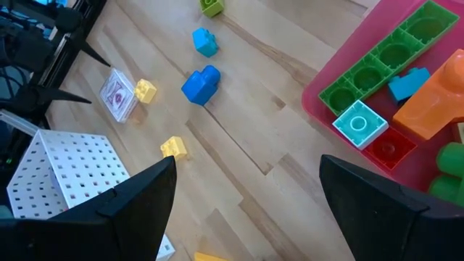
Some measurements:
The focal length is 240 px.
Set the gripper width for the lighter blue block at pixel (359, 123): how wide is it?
35 millimetres

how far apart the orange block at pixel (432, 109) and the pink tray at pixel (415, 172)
80 millimetres

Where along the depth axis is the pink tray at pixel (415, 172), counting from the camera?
230 millimetres

